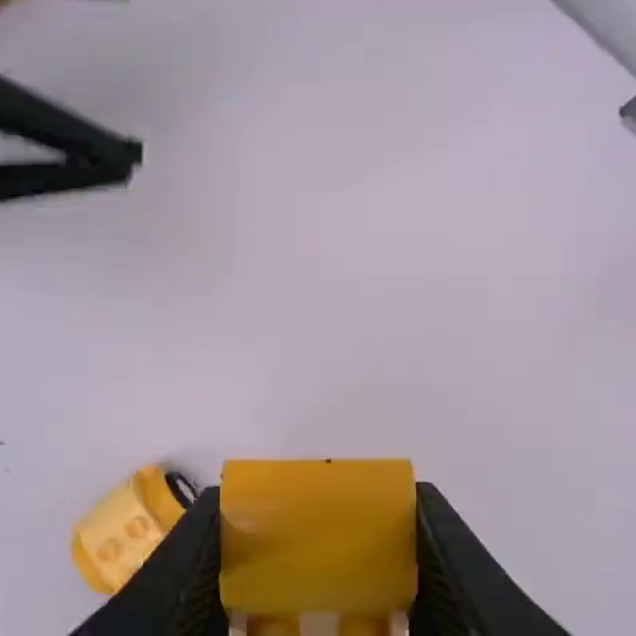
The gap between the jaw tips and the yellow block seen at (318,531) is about 1.3 centimetres.
